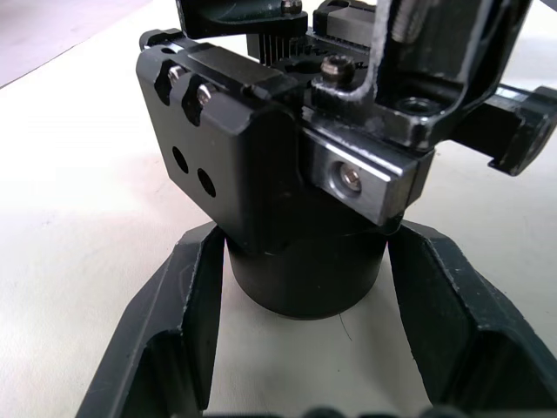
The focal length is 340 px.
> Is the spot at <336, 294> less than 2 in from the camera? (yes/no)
no
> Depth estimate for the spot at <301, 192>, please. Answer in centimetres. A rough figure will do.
6 cm
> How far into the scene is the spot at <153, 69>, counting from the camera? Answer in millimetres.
68 mm
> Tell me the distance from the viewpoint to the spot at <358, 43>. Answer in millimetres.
74 mm
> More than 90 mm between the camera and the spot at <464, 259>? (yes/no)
no
